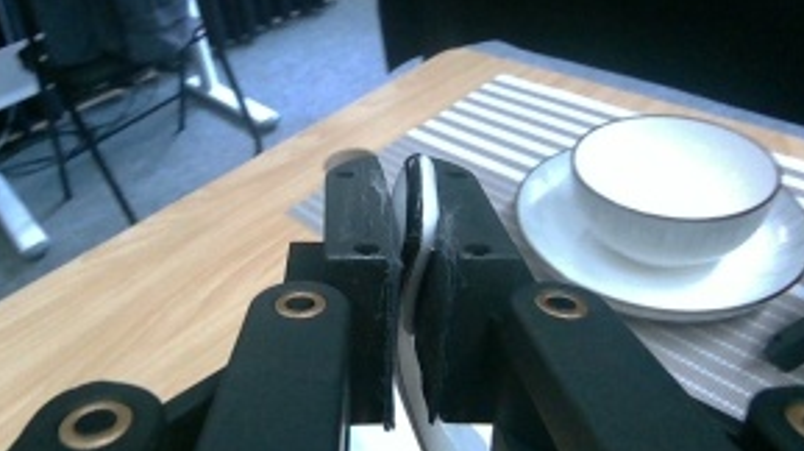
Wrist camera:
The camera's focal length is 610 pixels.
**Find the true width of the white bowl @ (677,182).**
about 10.9 centimetres

